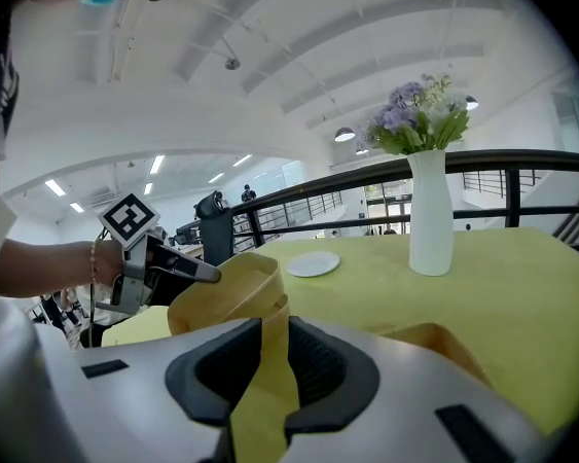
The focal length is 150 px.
The surface at 150,277 is how far from the camera?
17cm.
The surface at 320,106 is how far from the camera?
382cm.
The surface at 303,113 is how far from the camera?
406cm.
The surface at 261,118 is how far from the camera?
336cm.
The surface at 184,241 is how far from the camera?
198cm.
The surface at 341,125 is how far from the camera?
455cm.
What's the camera's distance to the surface at 219,211?
98cm.
How far is the surface at 320,106 from the surface at 219,211?
469cm.
